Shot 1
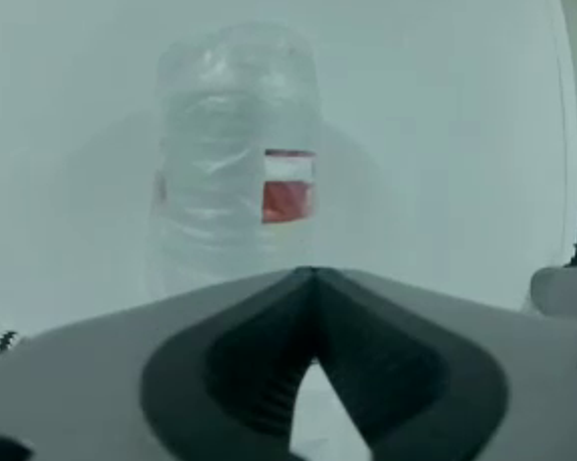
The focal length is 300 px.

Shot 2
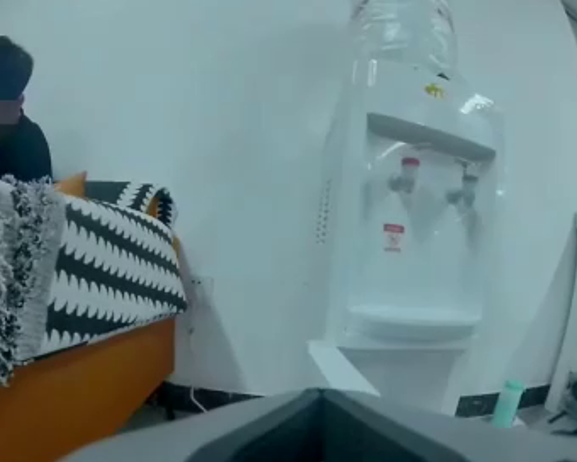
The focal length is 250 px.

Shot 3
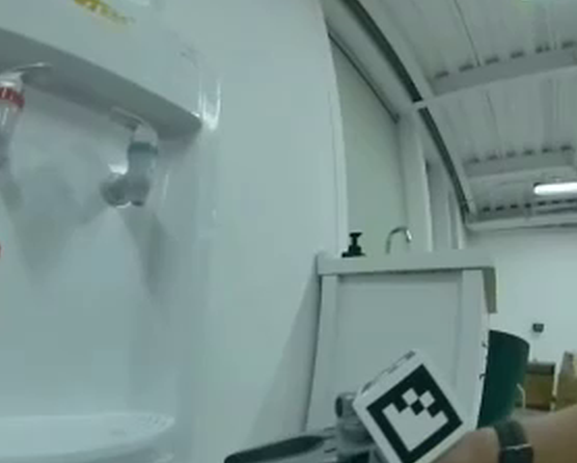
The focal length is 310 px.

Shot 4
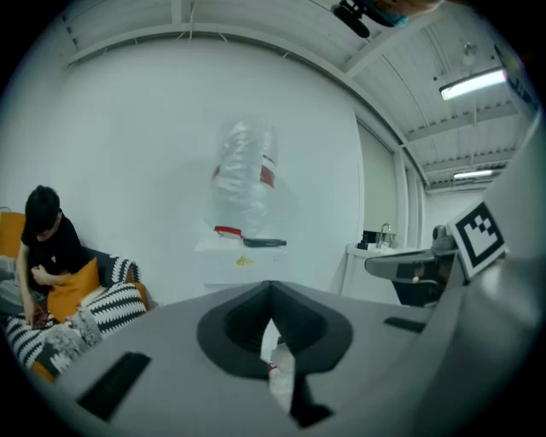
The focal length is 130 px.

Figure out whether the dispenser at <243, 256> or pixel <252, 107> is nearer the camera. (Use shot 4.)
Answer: dispenser at <243, 256>
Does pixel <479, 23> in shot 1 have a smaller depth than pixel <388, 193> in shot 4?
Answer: Yes
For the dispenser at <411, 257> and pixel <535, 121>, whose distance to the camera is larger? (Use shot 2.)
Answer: pixel <535, 121>
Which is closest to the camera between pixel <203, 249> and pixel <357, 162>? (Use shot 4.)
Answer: pixel <203, 249>
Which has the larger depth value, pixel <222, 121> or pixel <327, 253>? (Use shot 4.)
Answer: pixel <327, 253>
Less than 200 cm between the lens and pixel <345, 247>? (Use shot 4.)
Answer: Yes
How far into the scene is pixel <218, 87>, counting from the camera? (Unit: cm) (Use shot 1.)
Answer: 35.8
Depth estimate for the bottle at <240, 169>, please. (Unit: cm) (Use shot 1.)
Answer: 38.2
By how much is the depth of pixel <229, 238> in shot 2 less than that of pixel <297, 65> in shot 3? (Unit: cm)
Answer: 58.6
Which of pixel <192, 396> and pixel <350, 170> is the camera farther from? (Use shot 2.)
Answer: pixel <192, 396>
